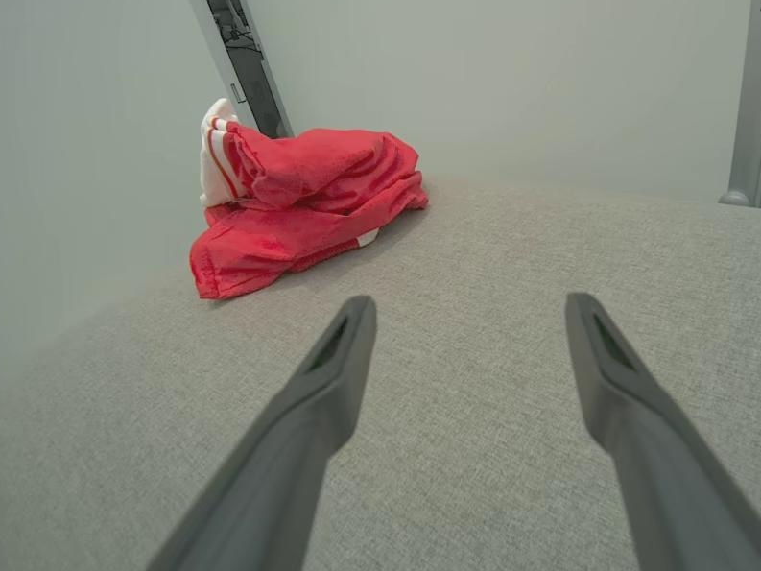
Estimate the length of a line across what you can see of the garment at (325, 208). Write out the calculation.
Actual size: about 17.7 cm
Edge pixels: (201, 197), (397, 215)
Apparent size = sqrt((397 - 201)^2 + (215 - 197)^2) = 197 px
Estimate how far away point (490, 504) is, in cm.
19.9
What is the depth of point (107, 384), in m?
0.34
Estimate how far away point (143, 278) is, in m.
0.82
